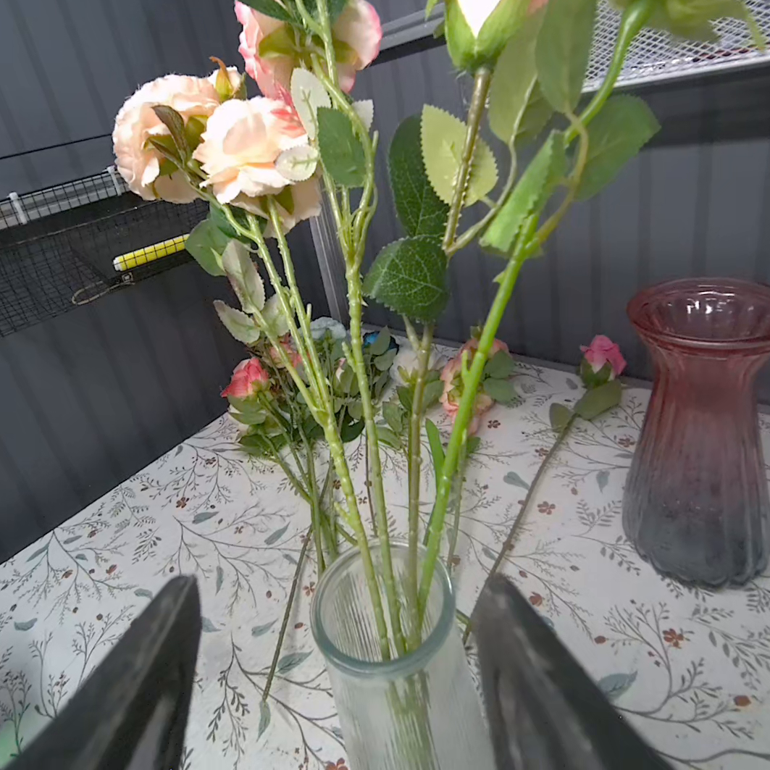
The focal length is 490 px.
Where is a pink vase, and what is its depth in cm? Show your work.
Pixel: (720, 503)
Edges: (677, 578), (720, 278)
Size in the image = √((720 − 677)² + (578 − 278)²) = 303 px
Physical size ≈ 22.3 cm
Distance from the camera = focal length × physical size / size in the image = 490 × 22.3 / 303 = 36.1 cm
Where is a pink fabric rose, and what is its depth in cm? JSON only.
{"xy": [358, 32], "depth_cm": 27.0}
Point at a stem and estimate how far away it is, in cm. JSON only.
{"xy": [561, 439], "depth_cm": 56.2}
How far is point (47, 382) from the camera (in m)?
0.68
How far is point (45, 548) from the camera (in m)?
0.62
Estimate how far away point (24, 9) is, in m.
0.60
